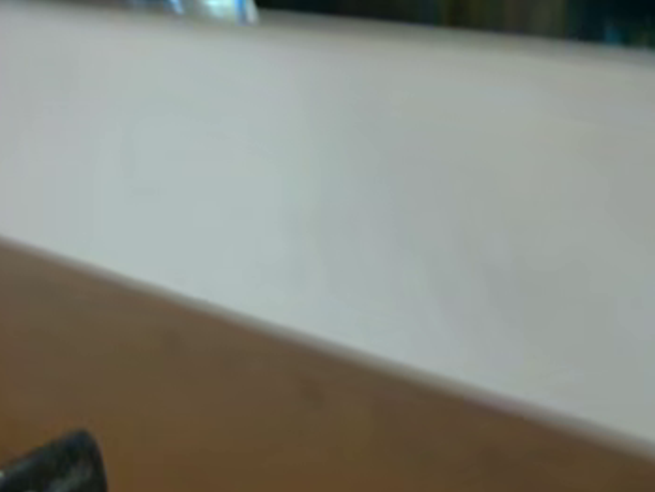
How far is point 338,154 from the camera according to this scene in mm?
682

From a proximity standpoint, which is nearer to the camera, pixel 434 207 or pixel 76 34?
pixel 434 207

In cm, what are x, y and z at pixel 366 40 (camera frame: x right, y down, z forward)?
(4.3, -21.3, 64.1)

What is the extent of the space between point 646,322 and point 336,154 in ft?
1.195

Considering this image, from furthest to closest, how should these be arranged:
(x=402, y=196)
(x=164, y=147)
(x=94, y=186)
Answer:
(x=94, y=186) > (x=164, y=147) > (x=402, y=196)

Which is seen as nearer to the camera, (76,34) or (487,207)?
(487,207)

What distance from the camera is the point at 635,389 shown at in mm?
558

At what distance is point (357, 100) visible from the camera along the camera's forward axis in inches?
25.93

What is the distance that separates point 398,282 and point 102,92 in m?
0.476

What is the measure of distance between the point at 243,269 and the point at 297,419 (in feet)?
0.837

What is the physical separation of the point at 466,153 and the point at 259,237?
0.921ft

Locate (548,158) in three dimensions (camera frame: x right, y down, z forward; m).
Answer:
(0.212, -0.083, 0.565)

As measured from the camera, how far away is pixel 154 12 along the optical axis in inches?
31.19

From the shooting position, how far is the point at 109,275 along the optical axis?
895 mm

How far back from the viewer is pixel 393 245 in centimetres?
66.6

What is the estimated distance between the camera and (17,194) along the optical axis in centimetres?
97.5

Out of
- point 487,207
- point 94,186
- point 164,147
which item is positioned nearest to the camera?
point 487,207

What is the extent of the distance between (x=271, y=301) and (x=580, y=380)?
14.86 inches

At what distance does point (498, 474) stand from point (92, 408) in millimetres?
370

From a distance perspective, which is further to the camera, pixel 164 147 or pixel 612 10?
pixel 164 147

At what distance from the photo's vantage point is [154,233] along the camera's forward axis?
2.780 feet

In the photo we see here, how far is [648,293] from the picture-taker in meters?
0.538

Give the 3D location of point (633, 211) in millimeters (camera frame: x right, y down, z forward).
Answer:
(282, -32, 533)
